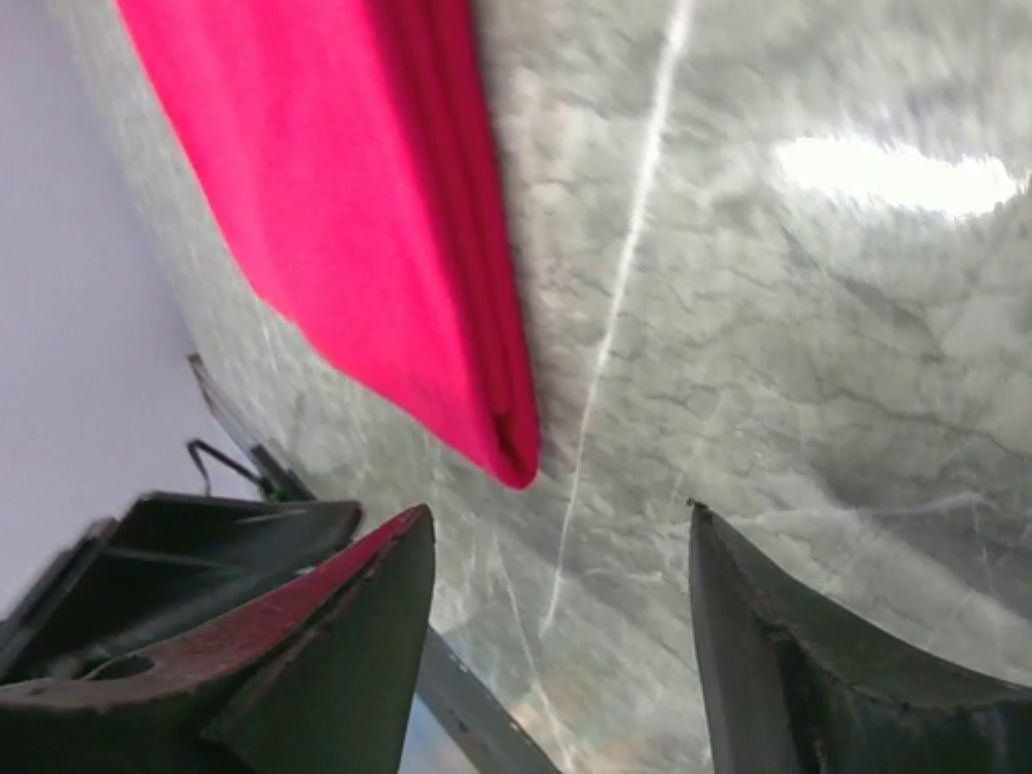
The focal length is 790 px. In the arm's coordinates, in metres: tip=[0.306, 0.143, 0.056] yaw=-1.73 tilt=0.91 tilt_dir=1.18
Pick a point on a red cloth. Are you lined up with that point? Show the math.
Red cloth: at (316, 78)
Where the gripper would land if lowered straight down: (723, 433)
Gap right in the picture ≈ -0.132 m
Gap up in the picture ≈ 0.049 m
Picture right, in the arm's axes = (cos(yaw), sin(yaw)) = (cos(-1.73), sin(-1.73)) = (-0.159, -0.987)
Picture up, in the arm's axes = (-sin(yaw), cos(yaw)) = (0.987, -0.159)
Move = gap right × picture right + gap up × picture up = -0.132 × (-0.159, -0.987) + 0.049 × (0.987, -0.159) = (0.069, 0.122) m
Target = tip + move = (0.306, 0.143) + (0.069, 0.122) = (0.375, 0.265) m
Distance to move = √(0.069² + 0.122²) = 0.140 m
Lined up (within 0.02 m)? 0.140 ≥ 0.02, so no
